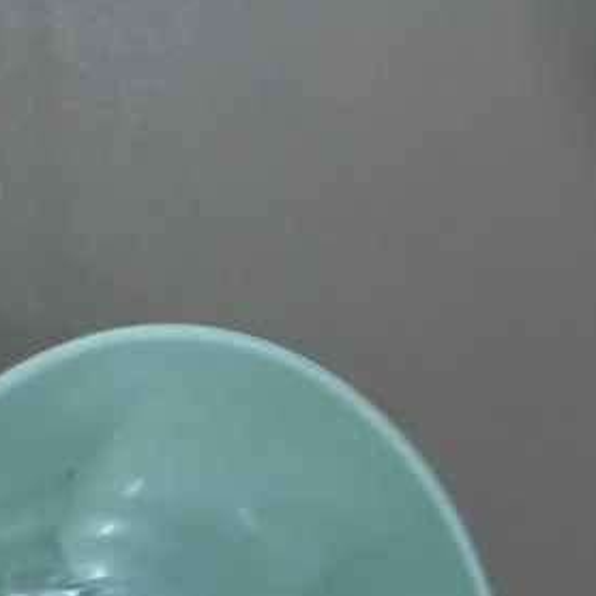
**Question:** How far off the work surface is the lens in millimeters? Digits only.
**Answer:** 229

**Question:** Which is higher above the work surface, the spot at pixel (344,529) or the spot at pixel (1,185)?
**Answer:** spot at pixel (344,529)

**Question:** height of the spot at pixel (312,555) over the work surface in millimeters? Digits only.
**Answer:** 23

